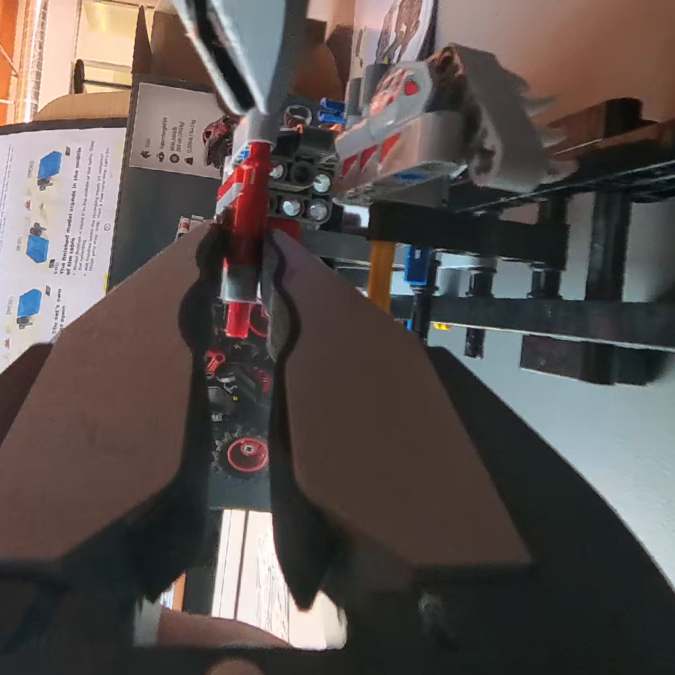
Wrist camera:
How far is the point at (188, 385) from me, looking through this camera? No need to be exact.
~3 inches
How far does the camera sit from the point at (233, 546)? No need to be exact.
~26 inches
The point at (174, 138) vs the point at (460, 159), which is nearer the lens?
The point at (460, 159)
